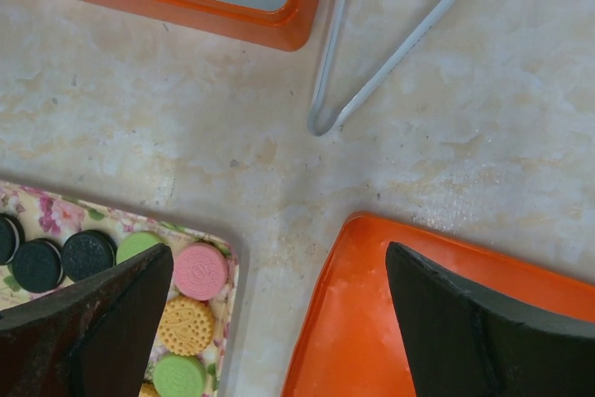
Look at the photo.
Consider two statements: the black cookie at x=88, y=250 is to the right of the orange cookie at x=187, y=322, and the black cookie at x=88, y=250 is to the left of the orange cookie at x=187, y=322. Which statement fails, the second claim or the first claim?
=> the first claim
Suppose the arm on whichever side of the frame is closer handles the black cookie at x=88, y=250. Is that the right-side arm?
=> no
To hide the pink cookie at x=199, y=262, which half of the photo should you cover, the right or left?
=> left
